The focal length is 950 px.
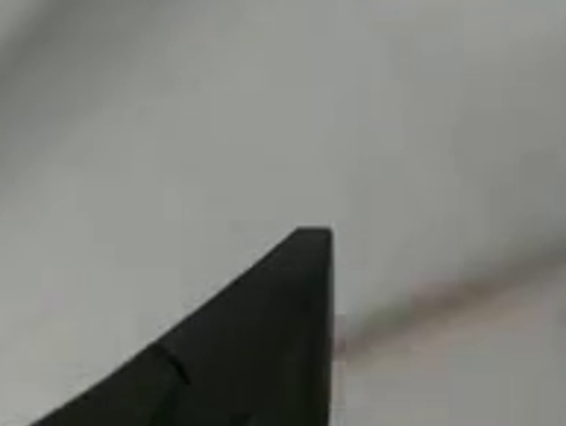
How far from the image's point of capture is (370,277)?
0.222 m

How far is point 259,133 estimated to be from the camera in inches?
8.94

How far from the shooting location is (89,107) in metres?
0.244

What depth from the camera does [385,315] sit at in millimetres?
222

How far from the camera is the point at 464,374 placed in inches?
8.54

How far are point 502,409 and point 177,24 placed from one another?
11.8cm

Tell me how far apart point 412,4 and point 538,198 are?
0.051 meters

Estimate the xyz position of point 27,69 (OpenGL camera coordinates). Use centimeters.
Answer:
(-6.5, 3.8, -24.9)

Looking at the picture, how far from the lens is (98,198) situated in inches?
9.74

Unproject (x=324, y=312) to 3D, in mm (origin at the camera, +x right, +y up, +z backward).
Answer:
(4, -9, -91)

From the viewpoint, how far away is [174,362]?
0.242 feet

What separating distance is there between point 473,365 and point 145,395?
0.158 metres

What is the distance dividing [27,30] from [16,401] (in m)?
0.099

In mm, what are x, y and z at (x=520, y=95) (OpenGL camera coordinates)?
(52, 25, -202)

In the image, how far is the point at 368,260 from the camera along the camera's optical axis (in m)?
0.222

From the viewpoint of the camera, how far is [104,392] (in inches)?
2.75

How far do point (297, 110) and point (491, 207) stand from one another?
50 mm
